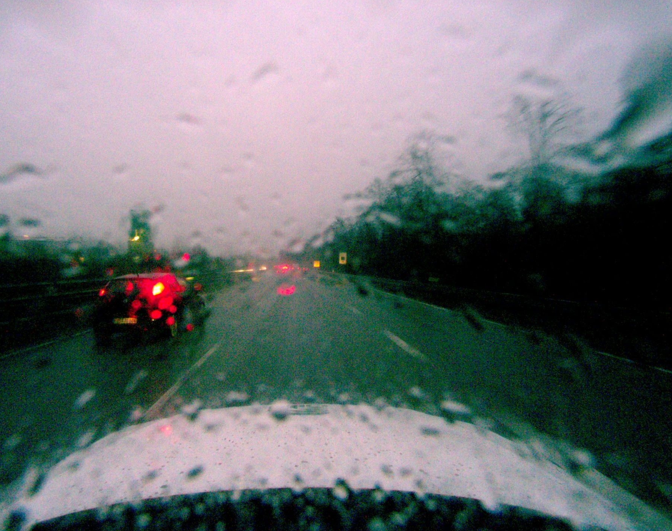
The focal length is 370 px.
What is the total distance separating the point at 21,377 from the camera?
4826mm

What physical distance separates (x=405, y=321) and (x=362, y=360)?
4.58m

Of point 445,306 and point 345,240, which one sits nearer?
point 445,306

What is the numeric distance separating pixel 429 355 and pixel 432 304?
9.43m

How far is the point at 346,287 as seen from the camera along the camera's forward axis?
6222cm

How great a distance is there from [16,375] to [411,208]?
100ft

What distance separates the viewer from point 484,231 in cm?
2111

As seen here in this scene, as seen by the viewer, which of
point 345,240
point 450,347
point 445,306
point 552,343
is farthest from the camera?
point 345,240

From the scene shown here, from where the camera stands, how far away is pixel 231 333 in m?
8.20

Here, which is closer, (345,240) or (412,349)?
(412,349)

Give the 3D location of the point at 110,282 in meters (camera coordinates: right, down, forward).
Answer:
(-3.87, 0.29, 5.86)

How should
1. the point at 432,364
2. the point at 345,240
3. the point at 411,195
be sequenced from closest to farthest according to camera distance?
the point at 432,364 < the point at 411,195 < the point at 345,240

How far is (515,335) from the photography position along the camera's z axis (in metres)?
8.76

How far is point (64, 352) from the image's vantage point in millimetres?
5579

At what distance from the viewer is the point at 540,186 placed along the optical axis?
44.3 metres

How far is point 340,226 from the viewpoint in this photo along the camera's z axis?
61970 mm

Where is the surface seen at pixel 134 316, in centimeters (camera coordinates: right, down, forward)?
(-344, 86, 589)

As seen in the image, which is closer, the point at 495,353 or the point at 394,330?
the point at 495,353

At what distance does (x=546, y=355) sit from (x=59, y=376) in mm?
8008

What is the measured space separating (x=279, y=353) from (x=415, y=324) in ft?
15.3

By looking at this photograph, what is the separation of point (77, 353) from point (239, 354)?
103 inches

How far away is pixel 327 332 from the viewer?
28.3 feet

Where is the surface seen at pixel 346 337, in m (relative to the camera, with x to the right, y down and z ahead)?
(0.21, 1.52, 7.88)
